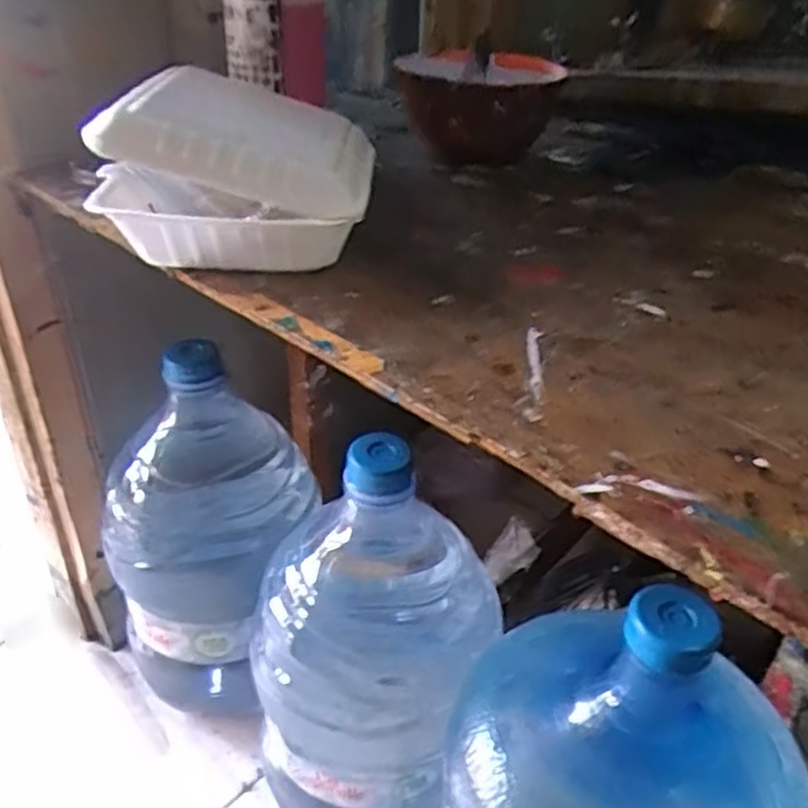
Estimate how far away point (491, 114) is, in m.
0.734
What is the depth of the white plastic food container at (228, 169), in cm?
54.9
